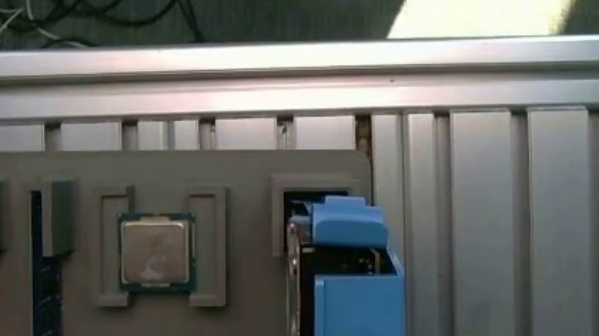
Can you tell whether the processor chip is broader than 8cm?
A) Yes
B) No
B) No
